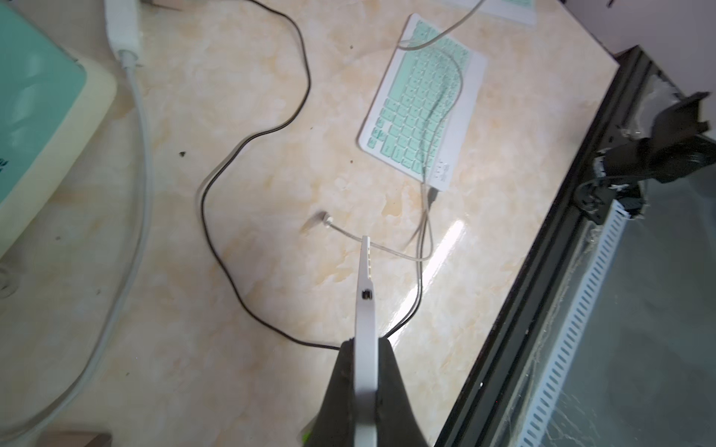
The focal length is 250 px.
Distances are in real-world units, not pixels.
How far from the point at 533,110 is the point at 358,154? Roughly 33.2 centimeters
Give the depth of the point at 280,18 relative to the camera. Roughly 35.9 centimeters
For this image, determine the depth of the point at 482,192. Roughly 39.2 centimeters
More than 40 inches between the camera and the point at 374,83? No
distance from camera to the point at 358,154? Roughly 35.5 centimeters
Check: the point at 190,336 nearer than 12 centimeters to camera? No
